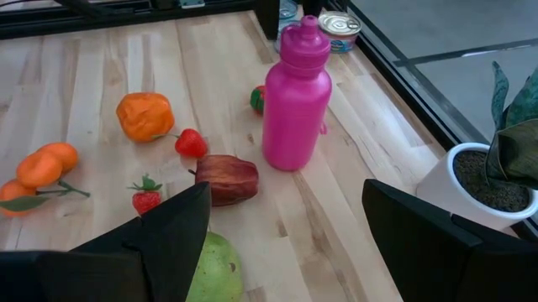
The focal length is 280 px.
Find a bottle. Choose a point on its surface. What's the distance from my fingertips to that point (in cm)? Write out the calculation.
Where the fingertips would meet: pixel (294, 196), depth ≈ 10.9 cm
Bottle: pixel (296, 93), depth ≈ 26.9 cm
Forward = object depth − fingertip depth = 26.9 − 10.9 = 16.0 cm
Right of the fingertips ≈ 1.7 cm
Down from the fingertips ≈ -7.3 cm
Total distance = √(forward² + right² + down²) = √(16.0² + 1.7² + (-7.3)²) = 17.7 cm
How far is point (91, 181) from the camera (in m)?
0.357
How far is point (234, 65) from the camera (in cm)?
51.2
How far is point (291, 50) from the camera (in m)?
0.245
